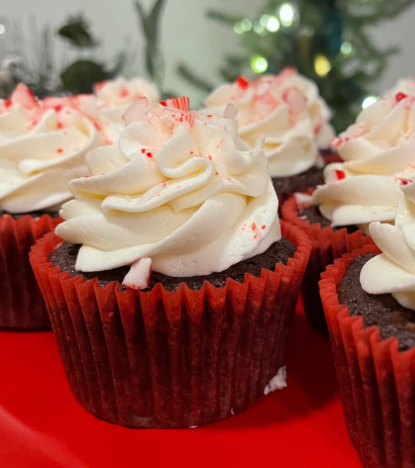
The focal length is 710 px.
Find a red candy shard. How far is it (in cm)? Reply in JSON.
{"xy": [177, 103], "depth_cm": 18.3}
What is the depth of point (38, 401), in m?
0.188
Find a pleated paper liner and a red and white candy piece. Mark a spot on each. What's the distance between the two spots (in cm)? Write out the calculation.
Pleated paper liner: at (171, 339), depth ≈ 17.0 cm
Red and white candy piece: at (138, 274), depth ≈ 16.3 cm
Offset in the image plane ≈ 1.8 cm
Depth offset = 17.0 − 16.3 = 0.7 cm
Total distance = √(offset in the image plane² + depth offset²) = √(1.8² + 0.7²) = 1.9 cm
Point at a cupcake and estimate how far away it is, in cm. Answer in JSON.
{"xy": [171, 273], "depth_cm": 17.0}
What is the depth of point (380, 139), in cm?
22.1
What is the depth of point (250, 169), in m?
0.183
